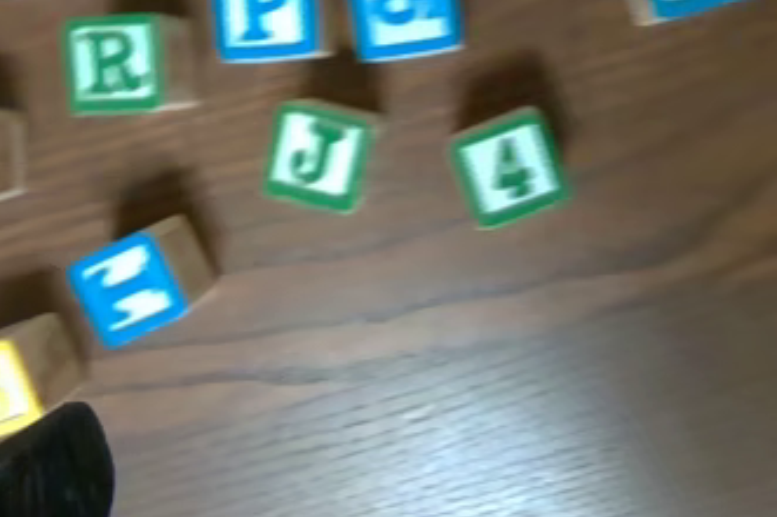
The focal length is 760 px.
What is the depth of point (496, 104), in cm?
26.5
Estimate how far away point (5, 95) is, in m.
0.268
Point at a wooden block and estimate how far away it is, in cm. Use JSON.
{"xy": [1, 381], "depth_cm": 24.9}
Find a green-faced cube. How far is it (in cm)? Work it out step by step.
Pixel: (508, 163)
Edges: (461, 187), (557, 149)
Size in the image = √((557 − 461)² + (187 − 149)²) = 103 px
Actual size ≈ 3.2 cm
Distance from the camera = focal length × actual size / size in the image = 760 × 3.2 / 103 = 23.6 cm
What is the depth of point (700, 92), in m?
0.263
